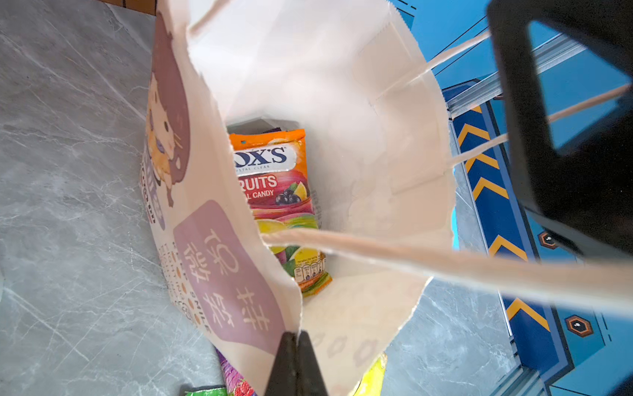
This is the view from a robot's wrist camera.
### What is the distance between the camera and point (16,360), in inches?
Close to 8.0 in.

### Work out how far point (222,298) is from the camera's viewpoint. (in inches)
Maybe 4.8 in.

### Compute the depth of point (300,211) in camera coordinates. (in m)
Approximately 0.251 m.

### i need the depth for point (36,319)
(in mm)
I'd estimate 215 mm.

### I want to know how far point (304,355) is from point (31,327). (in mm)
306 mm or so.

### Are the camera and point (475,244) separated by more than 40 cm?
Yes.

